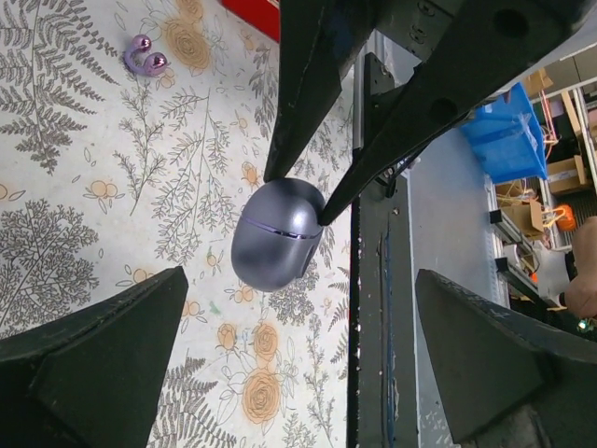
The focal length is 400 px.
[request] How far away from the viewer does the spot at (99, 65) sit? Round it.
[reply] 27cm
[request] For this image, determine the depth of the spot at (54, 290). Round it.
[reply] 22cm
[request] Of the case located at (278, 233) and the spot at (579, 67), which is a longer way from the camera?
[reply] The spot at (579, 67)
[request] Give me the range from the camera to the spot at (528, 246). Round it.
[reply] 101cm
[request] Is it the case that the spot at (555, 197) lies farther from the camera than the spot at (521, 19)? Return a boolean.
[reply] True
